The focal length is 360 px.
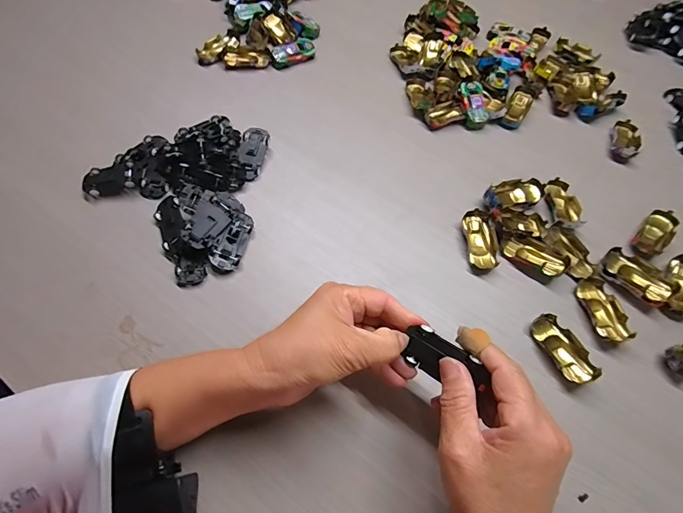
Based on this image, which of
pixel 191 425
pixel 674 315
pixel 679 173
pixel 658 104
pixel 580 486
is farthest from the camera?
pixel 658 104

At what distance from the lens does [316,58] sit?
0.521 meters

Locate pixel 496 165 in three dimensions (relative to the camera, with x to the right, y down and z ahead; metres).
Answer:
(0.188, -0.111, 0.463)

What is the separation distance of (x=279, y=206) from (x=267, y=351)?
19.7 cm

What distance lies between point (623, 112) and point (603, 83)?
0.155 feet

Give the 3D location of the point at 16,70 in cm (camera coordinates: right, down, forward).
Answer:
(-53.9, -30.7, 58.1)

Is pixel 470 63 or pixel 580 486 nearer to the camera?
pixel 580 486

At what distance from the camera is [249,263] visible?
0.361m

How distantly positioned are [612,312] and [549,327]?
69 mm

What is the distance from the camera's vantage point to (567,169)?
459 mm

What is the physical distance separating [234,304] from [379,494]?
0.656 ft

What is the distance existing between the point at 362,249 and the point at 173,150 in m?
0.228

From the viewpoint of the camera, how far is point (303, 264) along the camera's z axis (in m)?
0.367

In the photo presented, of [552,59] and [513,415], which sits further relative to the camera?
[552,59]

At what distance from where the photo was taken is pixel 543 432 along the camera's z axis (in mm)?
208

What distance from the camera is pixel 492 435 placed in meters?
0.222

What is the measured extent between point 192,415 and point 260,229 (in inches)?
7.76

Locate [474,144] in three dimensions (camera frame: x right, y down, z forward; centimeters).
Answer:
(16.6, -14.1, 47.3)

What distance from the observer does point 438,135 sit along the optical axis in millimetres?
472

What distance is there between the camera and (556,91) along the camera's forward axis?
51.9 cm

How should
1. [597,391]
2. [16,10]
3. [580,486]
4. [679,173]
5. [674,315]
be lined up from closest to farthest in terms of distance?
1. [580,486]
2. [597,391]
3. [674,315]
4. [679,173]
5. [16,10]

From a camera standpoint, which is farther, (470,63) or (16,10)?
(16,10)

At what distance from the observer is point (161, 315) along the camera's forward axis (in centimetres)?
32.9
